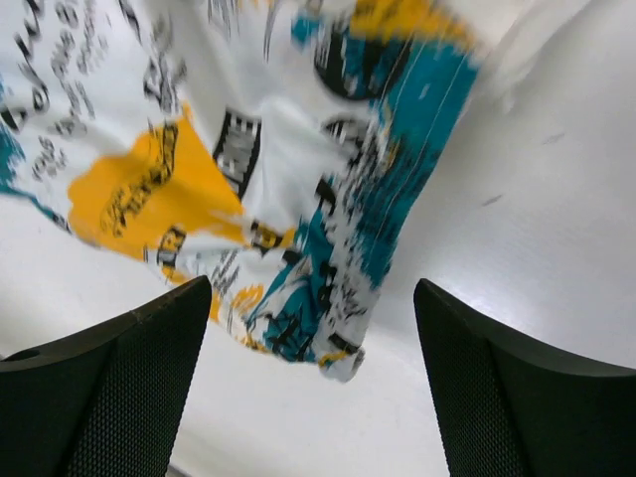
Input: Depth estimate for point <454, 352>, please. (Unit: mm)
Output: 104 millimeters.
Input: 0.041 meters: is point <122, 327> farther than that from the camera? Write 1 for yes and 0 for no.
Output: 1
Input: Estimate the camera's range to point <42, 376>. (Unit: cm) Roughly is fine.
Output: 6 centimeters.
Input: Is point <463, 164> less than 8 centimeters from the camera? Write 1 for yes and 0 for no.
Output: 0
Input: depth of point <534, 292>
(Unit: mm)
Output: 198 millimeters.
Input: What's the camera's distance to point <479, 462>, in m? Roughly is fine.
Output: 0.09 meters.
